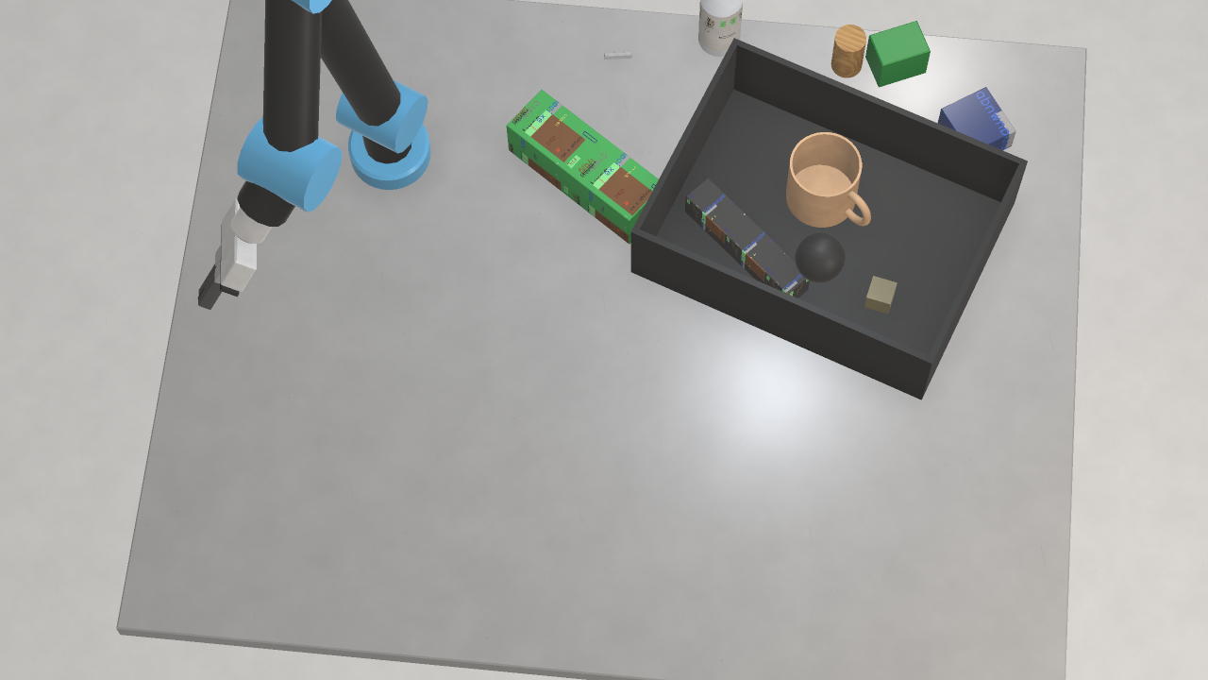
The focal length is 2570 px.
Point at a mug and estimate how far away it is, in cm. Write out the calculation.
Position in the image: (825, 181)
Edges: (824, 132), (829, 225)
Size in pixels = sqrt((829 - 824)^2 + (225 - 132)^2) = 93 px
Real size ≈ 11.8 cm
Depth = focal length * real size / size in pixels = 2570 * 11.8 / 93 = 326.1 cm
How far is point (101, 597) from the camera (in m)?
3.778
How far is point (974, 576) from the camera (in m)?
3.093
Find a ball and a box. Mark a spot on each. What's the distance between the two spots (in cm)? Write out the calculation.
Ball: pixel (820, 257), depth ≈ 314.3 cm
Box: pixel (980, 119), depth ≈ 328.2 cm
Gap in the image plane ≈ 28.1 cm
Depth gap = 328.2 - 314.3 = 13.9 cm
Total distance = sqrt(gap in the image plane^2 + depth gap^2) = sqrt(28.1^2 + 13.9^2) = 31.3 cm
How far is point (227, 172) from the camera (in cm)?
331.2
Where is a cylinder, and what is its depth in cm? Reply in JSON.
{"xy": [848, 51], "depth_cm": 329.2}
